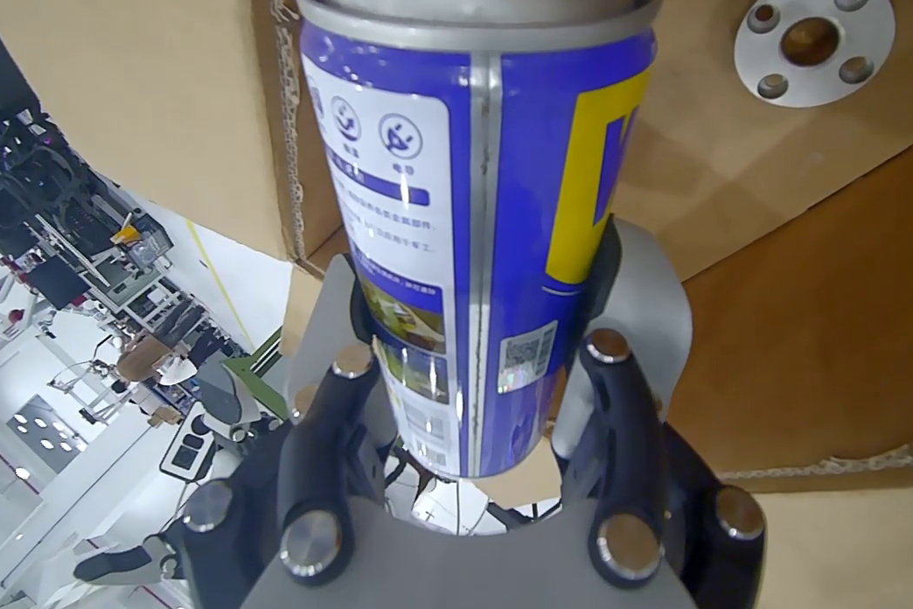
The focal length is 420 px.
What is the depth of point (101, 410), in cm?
465.9
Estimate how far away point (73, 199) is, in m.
3.265
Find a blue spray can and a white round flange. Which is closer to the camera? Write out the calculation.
Blue spray can: at (467, 160), depth ~ 6.7 cm
White round flange: at (813, 40), depth ~ 16.1 cm
Comparison: 6.7 < 16.1
Closer to the camera: blue spray can
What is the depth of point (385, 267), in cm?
8.9
